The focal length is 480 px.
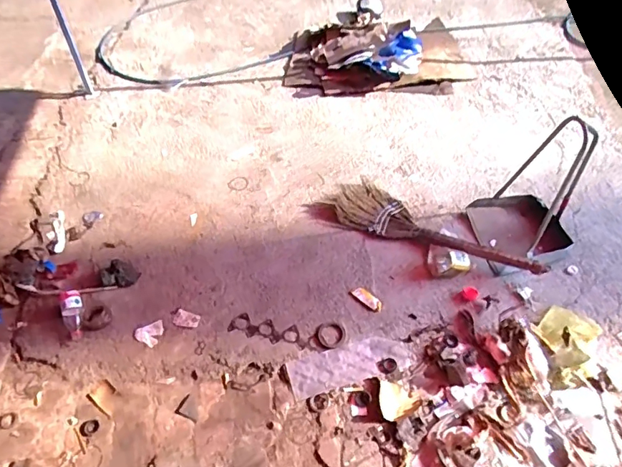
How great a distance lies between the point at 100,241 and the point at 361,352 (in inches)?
42.82

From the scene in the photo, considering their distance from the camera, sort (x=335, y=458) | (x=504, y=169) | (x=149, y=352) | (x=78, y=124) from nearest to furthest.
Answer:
(x=335, y=458), (x=149, y=352), (x=504, y=169), (x=78, y=124)

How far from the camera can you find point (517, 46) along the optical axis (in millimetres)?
2580

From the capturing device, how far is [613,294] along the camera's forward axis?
1632 mm

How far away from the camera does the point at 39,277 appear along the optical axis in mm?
1708

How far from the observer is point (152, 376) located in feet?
4.978

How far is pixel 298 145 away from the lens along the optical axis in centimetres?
214.0

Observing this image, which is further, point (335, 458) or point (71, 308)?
point (71, 308)

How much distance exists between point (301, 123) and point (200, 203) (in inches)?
25.00

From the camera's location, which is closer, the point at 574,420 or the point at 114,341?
the point at 574,420

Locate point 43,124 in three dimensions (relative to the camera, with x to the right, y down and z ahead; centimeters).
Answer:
(-120.5, -49.1, 217.5)

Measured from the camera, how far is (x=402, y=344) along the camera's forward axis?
155.7cm

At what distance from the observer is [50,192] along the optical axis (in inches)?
77.91

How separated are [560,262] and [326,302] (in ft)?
2.771

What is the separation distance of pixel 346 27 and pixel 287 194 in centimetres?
104.0

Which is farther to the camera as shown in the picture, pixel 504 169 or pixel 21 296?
pixel 504 169

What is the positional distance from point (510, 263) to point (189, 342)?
43.37 inches

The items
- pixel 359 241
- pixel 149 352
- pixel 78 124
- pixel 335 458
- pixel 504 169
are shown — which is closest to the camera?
pixel 335 458

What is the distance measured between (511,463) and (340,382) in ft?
1.692

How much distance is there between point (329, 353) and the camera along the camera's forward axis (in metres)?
1.543

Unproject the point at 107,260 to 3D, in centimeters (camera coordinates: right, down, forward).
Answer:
(-73.4, 9.7, 173.7)

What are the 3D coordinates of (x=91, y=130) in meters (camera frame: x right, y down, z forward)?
(-1.045, -0.492, 2.297)

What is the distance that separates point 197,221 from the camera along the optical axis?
1.895 m
